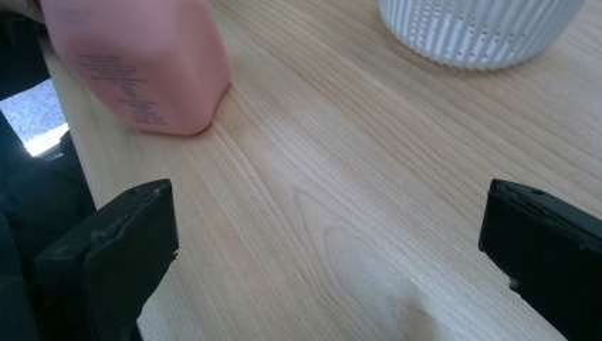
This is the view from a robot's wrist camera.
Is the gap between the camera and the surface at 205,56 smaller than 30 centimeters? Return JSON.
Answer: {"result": true}
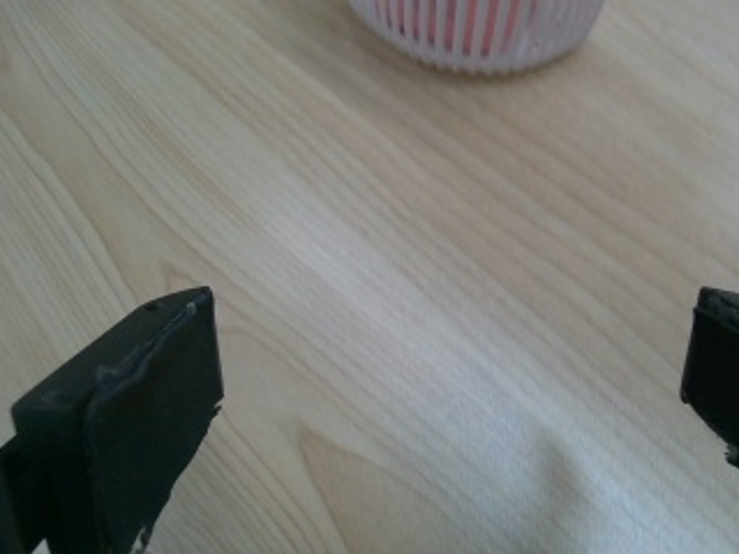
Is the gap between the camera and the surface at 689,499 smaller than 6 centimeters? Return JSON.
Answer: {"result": false}
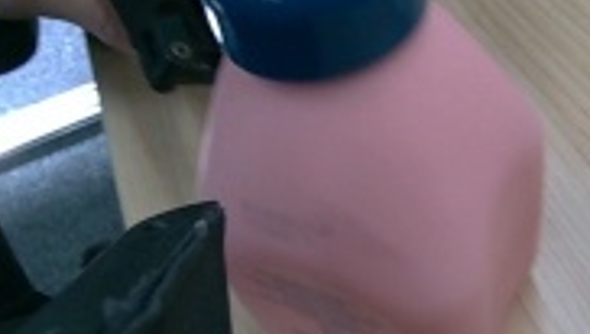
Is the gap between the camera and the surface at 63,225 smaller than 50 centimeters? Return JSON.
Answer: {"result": false}
